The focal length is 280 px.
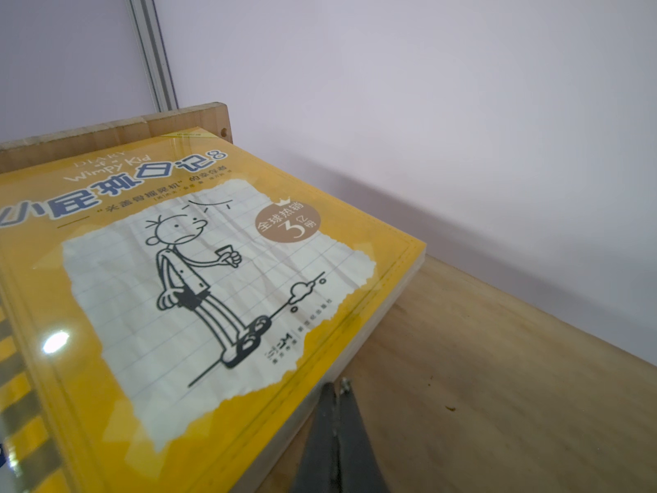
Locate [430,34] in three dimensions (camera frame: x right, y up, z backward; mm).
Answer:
(104, 201, -274)

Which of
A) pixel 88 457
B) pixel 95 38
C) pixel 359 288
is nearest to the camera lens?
pixel 88 457

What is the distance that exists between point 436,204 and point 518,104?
0.421 feet

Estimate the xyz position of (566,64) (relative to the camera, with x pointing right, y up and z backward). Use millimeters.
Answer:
(201, 143, -226)

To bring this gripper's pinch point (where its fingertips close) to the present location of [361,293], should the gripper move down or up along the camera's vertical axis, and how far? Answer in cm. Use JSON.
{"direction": "up", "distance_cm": 2.9}

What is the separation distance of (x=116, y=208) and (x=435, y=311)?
18.5 cm

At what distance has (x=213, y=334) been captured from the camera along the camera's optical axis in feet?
0.342

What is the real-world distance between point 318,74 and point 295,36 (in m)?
0.054

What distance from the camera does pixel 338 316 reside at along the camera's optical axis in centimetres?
11.9

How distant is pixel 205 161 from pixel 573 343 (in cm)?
25.1

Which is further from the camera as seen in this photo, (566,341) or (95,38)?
(95,38)

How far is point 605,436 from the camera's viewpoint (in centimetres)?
11.7

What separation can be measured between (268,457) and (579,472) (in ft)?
0.395

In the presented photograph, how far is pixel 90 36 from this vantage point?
475mm

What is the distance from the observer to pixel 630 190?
0.776ft

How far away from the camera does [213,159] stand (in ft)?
0.659

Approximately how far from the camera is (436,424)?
0.385 ft

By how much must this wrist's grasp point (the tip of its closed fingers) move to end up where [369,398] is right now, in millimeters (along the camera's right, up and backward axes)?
(16, -14, -27)

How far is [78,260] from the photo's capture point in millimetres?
123

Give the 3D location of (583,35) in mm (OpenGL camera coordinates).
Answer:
(204, 157, -213)

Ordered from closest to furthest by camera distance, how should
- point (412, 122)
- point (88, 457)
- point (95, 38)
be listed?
1. point (88, 457)
2. point (412, 122)
3. point (95, 38)

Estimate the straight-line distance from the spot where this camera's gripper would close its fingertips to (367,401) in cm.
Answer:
3.3

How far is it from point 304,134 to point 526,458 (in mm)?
421

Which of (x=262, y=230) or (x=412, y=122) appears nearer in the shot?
(x=262, y=230)

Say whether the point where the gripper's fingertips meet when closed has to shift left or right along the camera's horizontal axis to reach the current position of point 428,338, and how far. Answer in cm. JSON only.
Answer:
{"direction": "right", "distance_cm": 5.1}

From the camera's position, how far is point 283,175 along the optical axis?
0.625 ft

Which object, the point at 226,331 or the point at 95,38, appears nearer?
the point at 226,331
